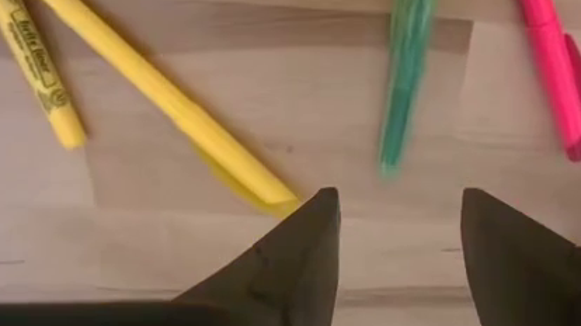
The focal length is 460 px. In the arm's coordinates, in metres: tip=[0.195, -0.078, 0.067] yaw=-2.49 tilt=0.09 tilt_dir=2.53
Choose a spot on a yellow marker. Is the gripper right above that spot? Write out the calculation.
Yellow marker: at (23, 35)
Where the gripper would land: (381, 89)
Gap right in the picture ≈ -0.128 m
Gap up in the picture ≈ 0.026 m
Picture right, in the arm's axes = (cos(yaw), sin(yaw)) = (cos(-2.49), sin(-2.49)) = (-0.795, -0.606)
Picture up, in the arm's axes = (-sin(yaw), cos(yaw)) = (0.606, -0.795)
Move = gap right × picture right + gap up × picture up = -0.128 × (-0.795, -0.606) + 0.026 × (0.606, -0.795) = (0.118, 0.057) m
New position = tip + move = (0.195, -0.078) + (0.118, 0.057) = (0.313, -0.021) m
Distance to move = √(0.118² + 0.057²) = 0.131 m
Lined up (within 0.02 m)? 0.131 ≥ 0.02, so no
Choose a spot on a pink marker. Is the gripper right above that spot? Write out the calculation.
Pink marker: at (569, 90)
Where the gripper would land: (381, 89)
Gap right in the picture ≈ 0.075 m
Gap up in the picture ≈ 0.001 m
Picture right, in the arm's axes = (cos(yaw), sin(yaw)) = (cos(-2.49), sin(-2.49)) = (-0.795, -0.606)
Picture up, in the arm's axes = (-sin(yaw), cos(yaw)) = (0.606, -0.795)
Move = gap right × picture right + gap up × picture up = 0.075 × (-0.795, -0.606) + 0.001 × (0.606, -0.795) = (-0.059, -0.046) m
New position = tip + move = (0.195, -0.078) + (-0.059, -0.046) = (0.136, -0.124) m
Distance to move = √((-0.059)² + (-0.046)²) = 0.075 m
Lined up (within 0.02 m)? 0.075 ≥ 0.02, so no
